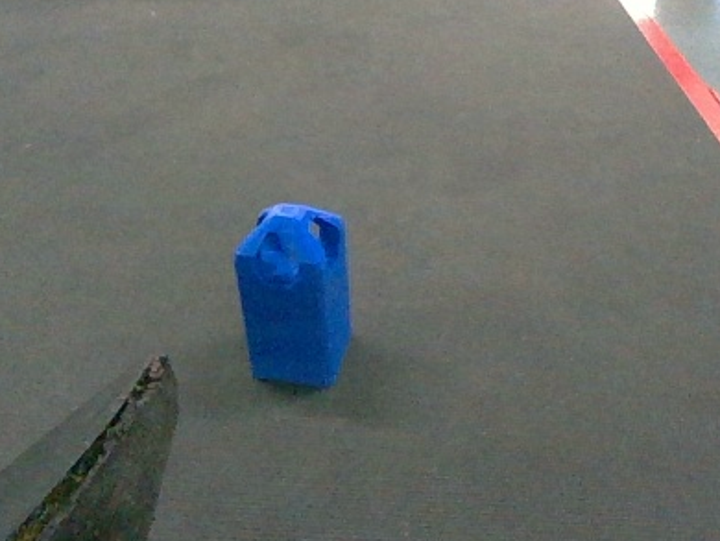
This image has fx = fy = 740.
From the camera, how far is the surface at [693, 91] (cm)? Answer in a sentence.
The range from the camera to the surface at [693, 91] is 74.8 cm.
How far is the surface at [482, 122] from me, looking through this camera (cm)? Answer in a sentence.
The surface at [482, 122] is at a depth of 69.3 cm.
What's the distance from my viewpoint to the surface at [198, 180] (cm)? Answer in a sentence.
The surface at [198, 180] appears at a camera distance of 60.6 cm.
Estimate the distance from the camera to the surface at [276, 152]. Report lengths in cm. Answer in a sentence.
Along the camera's viewing axis, the surface at [276, 152] is 64.3 cm out.
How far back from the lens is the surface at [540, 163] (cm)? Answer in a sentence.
Seen from the camera, the surface at [540, 163] lies at a depth of 61.8 cm.
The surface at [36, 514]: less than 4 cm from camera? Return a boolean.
false
